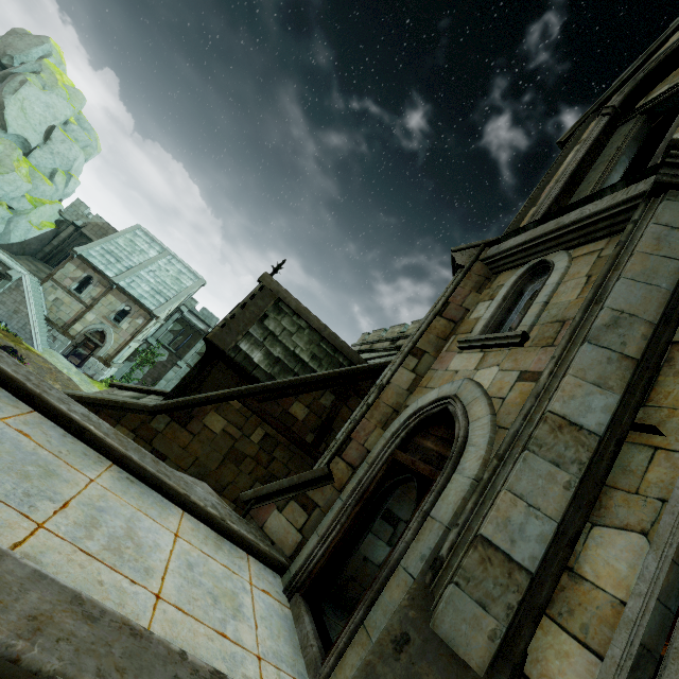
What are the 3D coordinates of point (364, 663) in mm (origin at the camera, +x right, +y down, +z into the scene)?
(191, 2482, 2600)

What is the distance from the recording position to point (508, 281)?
22.0ft

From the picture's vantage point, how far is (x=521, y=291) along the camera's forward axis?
21.2 ft

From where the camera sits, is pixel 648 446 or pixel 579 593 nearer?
pixel 579 593

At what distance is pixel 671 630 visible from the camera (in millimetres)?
7012

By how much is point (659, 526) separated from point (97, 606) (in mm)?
4421

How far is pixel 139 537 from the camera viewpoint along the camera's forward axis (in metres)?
4.02

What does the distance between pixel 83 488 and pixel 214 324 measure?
3877cm

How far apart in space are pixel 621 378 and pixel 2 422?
6.95 m

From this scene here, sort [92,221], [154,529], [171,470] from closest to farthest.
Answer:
[154,529]
[171,470]
[92,221]

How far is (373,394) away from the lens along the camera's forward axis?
22.5 feet

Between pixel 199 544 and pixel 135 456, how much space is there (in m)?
1.68

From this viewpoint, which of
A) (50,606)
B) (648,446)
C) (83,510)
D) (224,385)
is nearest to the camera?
(50,606)

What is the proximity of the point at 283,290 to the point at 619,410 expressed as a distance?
1058cm

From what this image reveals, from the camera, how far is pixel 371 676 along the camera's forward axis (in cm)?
253

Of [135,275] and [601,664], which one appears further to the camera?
[135,275]

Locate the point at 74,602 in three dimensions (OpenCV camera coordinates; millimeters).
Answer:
(-1894, 1879, 2430)

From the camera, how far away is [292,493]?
20.9 feet

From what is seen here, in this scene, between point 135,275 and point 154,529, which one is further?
point 135,275

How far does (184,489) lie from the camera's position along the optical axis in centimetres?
547

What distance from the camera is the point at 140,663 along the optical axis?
237 cm

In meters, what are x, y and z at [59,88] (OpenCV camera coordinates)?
(-26.07, -23.40, 31.66)

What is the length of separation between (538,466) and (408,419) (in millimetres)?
2857
